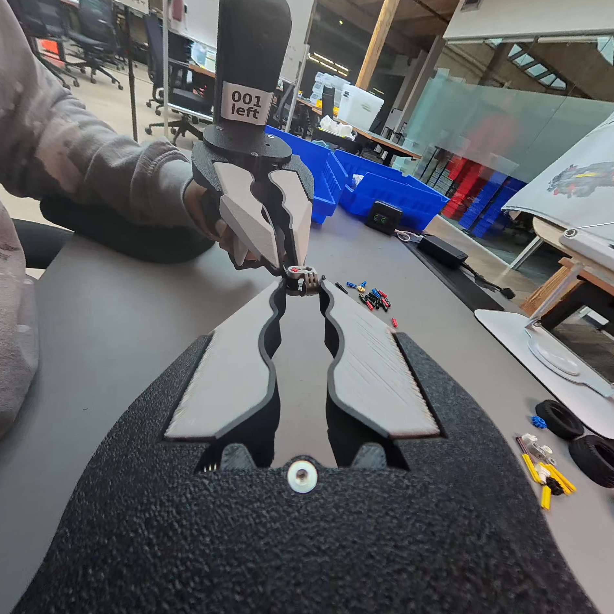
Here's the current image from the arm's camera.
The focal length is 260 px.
| camera proximity the surface at x=492, y=146 vs the surface at x=354, y=445 | surface at x=354, y=445 |
| the surface at x=499, y=203 z-depth (m) | 4.07 |
| the surface at x=498, y=75-the surface at x=68, y=338 closer to camera | surface at x=68, y=338 |
| foreground pick, the surface at x=437, y=152 vs the surface at x=476, y=217 | surface at x=476, y=217 |
